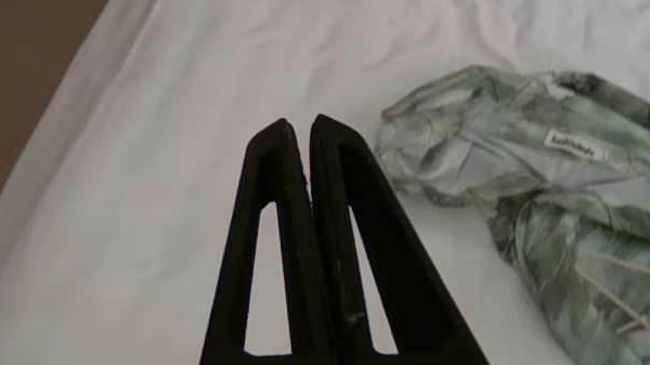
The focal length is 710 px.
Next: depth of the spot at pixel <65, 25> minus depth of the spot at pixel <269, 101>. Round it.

roughly 0.75 metres

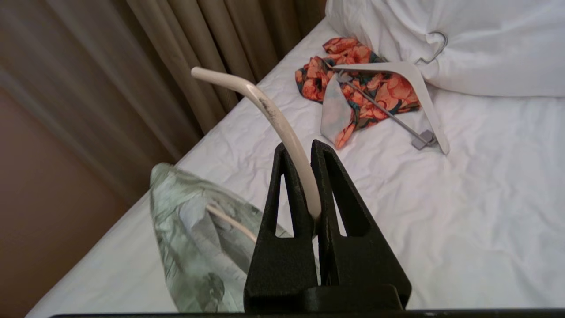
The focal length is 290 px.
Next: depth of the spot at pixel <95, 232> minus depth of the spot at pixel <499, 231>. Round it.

roughly 0.99 metres

